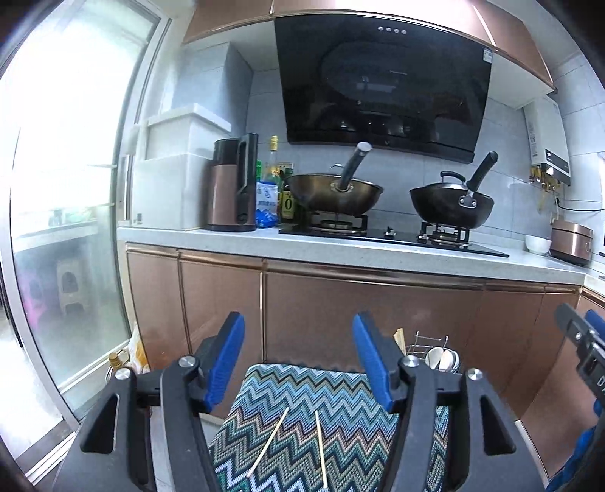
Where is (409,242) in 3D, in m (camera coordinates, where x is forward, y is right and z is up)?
(0.571, 0.293, 0.034)

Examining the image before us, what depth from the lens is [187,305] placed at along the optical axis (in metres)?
0.618

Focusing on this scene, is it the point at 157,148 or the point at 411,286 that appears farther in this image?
the point at 157,148

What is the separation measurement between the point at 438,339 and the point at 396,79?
32.94 inches

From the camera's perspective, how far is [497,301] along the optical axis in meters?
0.445

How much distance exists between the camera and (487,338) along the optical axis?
0.468 metres

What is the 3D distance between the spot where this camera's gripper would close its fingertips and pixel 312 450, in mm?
375

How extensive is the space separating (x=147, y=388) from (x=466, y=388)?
11.4cm

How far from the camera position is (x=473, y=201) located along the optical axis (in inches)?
20.57

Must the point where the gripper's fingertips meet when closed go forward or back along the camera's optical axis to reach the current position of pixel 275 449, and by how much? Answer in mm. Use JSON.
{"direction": "forward", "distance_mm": 183}

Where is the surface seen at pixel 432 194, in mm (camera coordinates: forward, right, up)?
(614, 408, 185)

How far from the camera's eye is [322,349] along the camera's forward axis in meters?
0.562

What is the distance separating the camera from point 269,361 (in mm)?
602

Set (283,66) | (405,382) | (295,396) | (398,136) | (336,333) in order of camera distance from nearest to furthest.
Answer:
(405,382)
(295,396)
(336,333)
(283,66)
(398,136)

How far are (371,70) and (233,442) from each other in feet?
3.596

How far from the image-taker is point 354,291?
513 mm

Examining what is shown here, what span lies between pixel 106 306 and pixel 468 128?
1788 millimetres

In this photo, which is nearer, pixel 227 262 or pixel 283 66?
pixel 227 262

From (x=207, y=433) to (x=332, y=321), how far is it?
0.755 meters

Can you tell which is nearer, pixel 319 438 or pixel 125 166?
pixel 319 438

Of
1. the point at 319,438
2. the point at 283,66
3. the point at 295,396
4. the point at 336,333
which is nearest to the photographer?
the point at 319,438

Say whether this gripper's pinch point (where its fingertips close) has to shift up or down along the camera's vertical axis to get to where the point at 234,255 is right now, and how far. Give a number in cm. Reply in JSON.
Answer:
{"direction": "up", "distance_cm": 3.3}

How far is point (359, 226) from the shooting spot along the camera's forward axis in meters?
0.800

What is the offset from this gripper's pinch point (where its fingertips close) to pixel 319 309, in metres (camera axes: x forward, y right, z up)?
(0.408, 0.047, -0.093)

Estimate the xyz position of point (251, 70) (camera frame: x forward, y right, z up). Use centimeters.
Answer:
(93.6, -25.9, 98.6)

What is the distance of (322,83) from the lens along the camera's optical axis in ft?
2.365

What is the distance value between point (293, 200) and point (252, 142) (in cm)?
47.4
